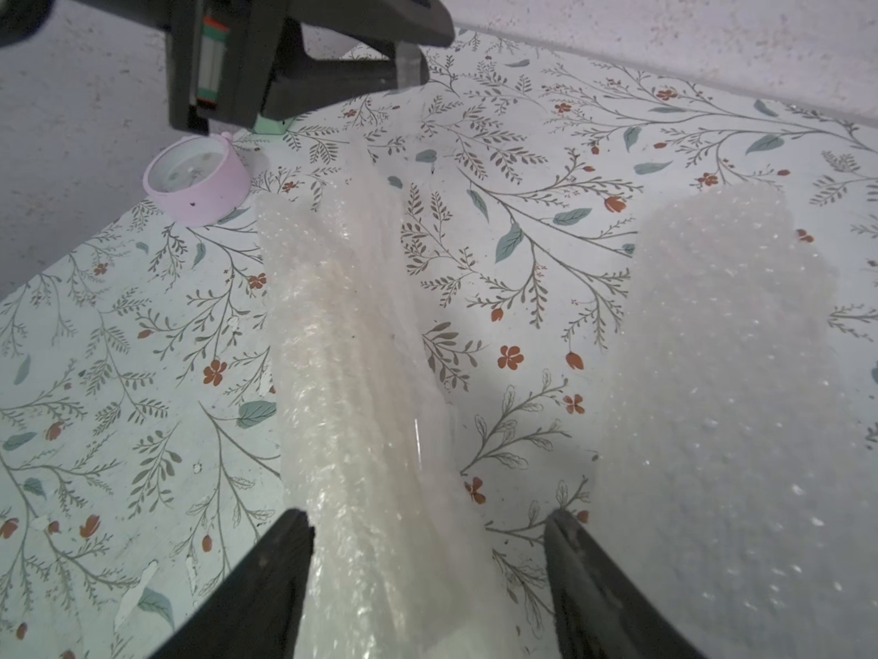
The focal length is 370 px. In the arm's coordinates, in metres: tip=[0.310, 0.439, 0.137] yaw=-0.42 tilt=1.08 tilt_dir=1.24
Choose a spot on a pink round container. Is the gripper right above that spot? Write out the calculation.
Pink round container: pixel (195, 180)
Going straight down, the gripper lands at: (465, 566)
Offset right in the image ≈ -0.235 m
Offset up in the image ≈ 0.287 m
Image right, in the arm's axes = (cos(yaw), sin(yaw)) = (cos(-0.42), sin(-0.42)) = (0.913, -0.408)
Image up, in the arm's axes = (-sin(yaw), cos(yaw)) = (0.408, 0.913)
Move = offset right × image right + offset up × image up = -0.235 × (0.913, -0.408) + 0.287 × (0.408, 0.913) = (-0.097, 0.358) m
Target = tip + move = (0.310, 0.439) + (-0.097, 0.358) = (0.213, 0.797) m
Distance to move = √((-0.097)² + 0.358²) = 0.371 m
Lined up (within 0.02 m)? 0.371 ≥ 0.02, so no
